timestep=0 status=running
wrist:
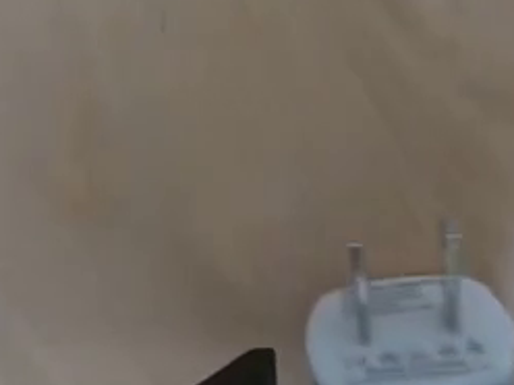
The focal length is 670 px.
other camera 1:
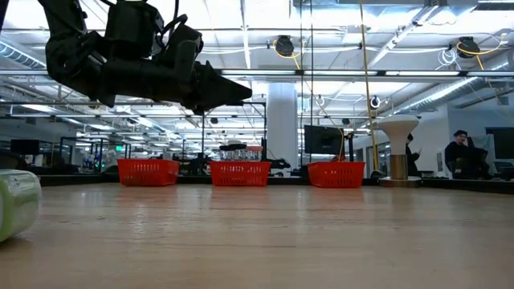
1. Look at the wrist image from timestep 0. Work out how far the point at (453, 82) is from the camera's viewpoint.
approximately 0.096 meters
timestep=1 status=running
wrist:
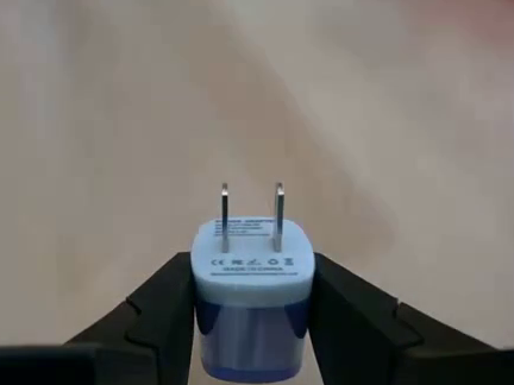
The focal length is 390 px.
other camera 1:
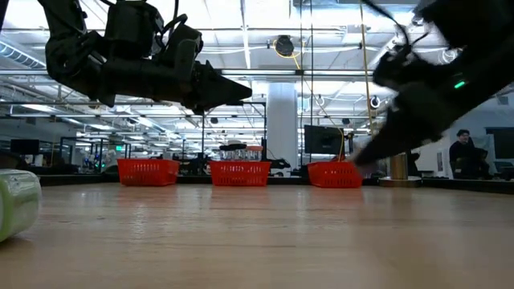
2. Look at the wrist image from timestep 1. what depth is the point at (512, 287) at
approximately 0.174 meters
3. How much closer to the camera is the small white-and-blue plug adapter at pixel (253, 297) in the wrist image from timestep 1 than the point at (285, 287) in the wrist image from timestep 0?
0.026 meters
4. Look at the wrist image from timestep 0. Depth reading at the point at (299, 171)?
approximately 0.102 meters
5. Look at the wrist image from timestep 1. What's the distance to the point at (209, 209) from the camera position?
approximately 0.172 meters
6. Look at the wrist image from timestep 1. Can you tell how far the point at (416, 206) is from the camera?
approximately 0.191 meters
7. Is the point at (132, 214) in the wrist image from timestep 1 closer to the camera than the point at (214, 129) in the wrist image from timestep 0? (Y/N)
N
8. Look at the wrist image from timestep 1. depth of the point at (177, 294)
approximately 0.076 meters
